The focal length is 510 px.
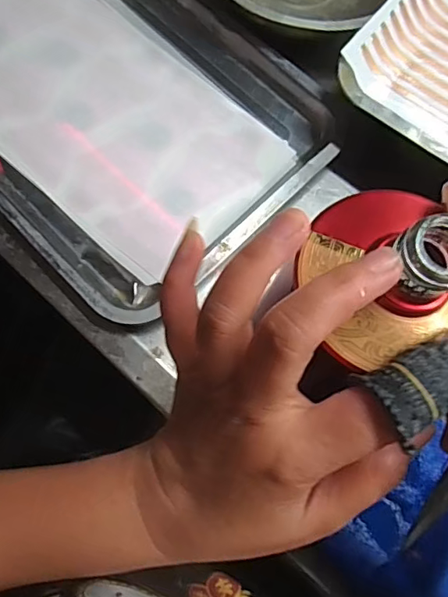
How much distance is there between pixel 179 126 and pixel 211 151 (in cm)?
3.5

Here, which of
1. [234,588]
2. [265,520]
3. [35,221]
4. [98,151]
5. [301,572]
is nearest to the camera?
[265,520]

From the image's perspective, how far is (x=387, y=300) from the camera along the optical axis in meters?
0.200

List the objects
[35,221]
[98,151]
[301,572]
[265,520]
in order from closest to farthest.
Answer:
[265,520] < [301,572] < [35,221] < [98,151]

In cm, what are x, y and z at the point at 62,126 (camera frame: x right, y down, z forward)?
(-13.4, -14.3, 40.4)

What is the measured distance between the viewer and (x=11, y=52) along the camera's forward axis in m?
0.416

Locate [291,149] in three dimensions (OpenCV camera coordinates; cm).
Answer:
(5.4, -12.2, 41.8)

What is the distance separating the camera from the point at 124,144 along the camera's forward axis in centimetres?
40.7

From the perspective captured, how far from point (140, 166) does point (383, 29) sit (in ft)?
0.685

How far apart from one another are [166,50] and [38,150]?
0.466ft

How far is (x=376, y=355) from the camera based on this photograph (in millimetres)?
200

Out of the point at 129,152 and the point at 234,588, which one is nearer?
the point at 234,588

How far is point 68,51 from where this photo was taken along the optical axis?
422 millimetres

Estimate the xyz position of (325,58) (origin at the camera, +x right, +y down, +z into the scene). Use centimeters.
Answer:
(8.0, -19.4, 41.4)

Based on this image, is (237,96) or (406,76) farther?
(237,96)

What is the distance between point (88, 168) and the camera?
15.65 inches

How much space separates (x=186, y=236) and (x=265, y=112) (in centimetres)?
26.3

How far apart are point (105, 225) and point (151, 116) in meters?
0.104

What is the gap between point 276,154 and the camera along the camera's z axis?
41.5 centimetres

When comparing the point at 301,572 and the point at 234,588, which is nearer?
the point at 234,588

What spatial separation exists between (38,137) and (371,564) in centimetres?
38.5

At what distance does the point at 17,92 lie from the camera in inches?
15.99

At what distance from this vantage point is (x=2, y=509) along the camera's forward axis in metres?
0.243
